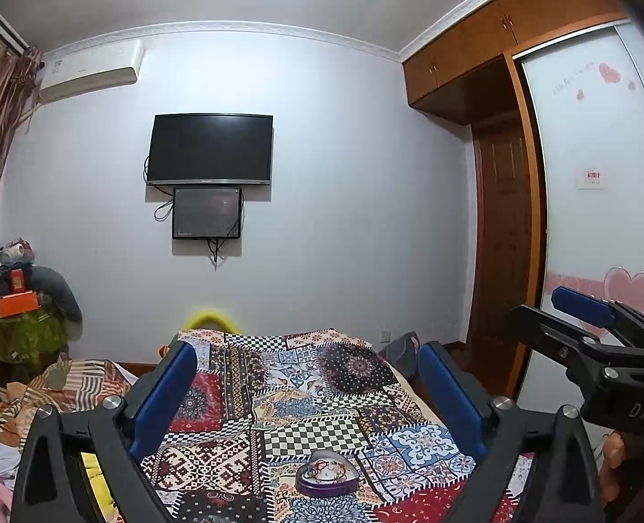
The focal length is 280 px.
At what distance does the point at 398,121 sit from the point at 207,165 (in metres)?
1.407

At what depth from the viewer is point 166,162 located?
4.292 ft

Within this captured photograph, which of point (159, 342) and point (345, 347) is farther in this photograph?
point (159, 342)

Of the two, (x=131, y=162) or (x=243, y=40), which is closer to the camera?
(x=131, y=162)

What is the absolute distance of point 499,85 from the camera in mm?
1251

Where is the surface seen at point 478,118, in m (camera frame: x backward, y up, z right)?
(-1.843, 1.210, 1.337)

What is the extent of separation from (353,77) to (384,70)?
1.079 ft

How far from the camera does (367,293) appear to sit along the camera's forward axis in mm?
1883

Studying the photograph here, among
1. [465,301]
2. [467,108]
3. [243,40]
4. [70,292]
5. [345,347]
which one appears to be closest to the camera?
[345,347]

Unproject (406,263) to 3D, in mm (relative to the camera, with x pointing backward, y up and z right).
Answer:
(-1968, -11, 618)

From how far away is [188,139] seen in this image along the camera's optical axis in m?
1.337

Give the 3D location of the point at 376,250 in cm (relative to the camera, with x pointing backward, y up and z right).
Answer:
(-187.2, 7.5, 37.3)

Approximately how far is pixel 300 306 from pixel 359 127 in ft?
4.179

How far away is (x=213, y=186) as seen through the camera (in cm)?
142.9

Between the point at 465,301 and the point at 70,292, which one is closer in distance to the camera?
the point at 70,292

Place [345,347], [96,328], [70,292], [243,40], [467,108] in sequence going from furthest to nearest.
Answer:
[467,108]
[243,40]
[96,328]
[70,292]
[345,347]

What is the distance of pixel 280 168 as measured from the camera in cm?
160.4

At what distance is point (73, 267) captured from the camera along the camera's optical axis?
119.7 cm

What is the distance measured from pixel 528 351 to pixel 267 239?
158.0 cm

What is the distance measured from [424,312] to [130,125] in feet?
8.185

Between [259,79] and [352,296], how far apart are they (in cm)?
159.0

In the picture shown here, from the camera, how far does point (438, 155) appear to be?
1.998 m

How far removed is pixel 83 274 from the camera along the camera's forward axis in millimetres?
1227
